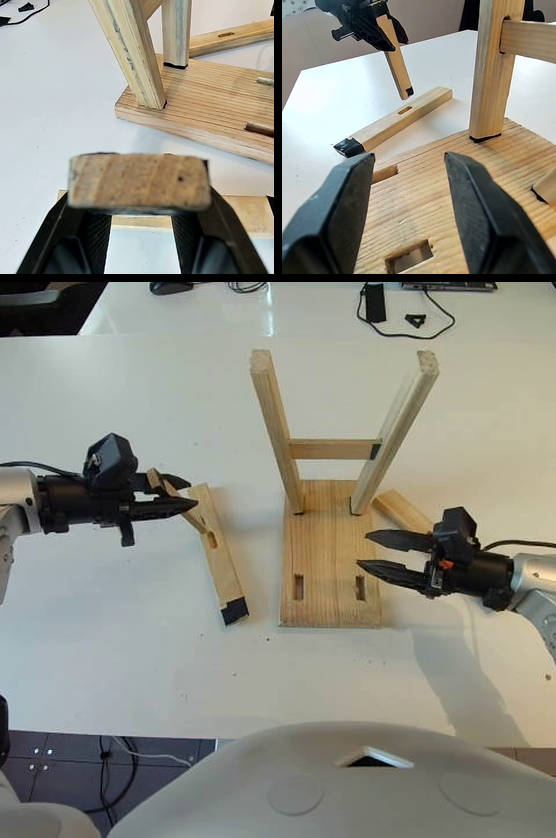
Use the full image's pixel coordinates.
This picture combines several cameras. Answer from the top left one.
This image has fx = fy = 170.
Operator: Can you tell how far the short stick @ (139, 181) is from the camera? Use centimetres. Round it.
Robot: 5cm
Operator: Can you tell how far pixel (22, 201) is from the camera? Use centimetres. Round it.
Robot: 21cm
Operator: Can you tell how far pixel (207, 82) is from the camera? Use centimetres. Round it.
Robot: 25cm
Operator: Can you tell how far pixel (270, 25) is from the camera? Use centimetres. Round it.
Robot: 31cm
